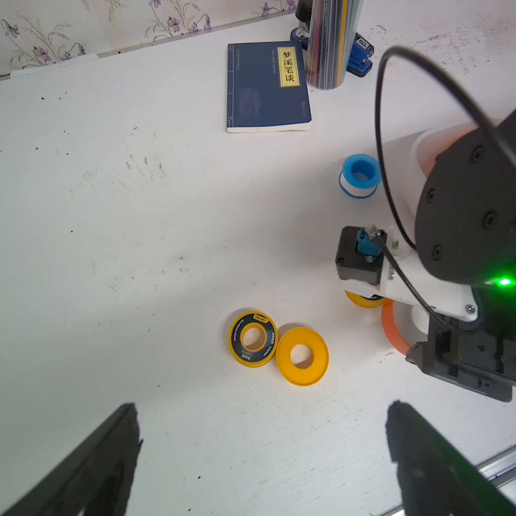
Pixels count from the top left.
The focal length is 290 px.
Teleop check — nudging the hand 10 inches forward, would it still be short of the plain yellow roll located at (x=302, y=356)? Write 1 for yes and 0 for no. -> 0
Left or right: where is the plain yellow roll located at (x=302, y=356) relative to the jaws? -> Right.
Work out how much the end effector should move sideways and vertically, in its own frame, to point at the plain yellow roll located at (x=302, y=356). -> 1.3 inches right, 6.0 inches down.
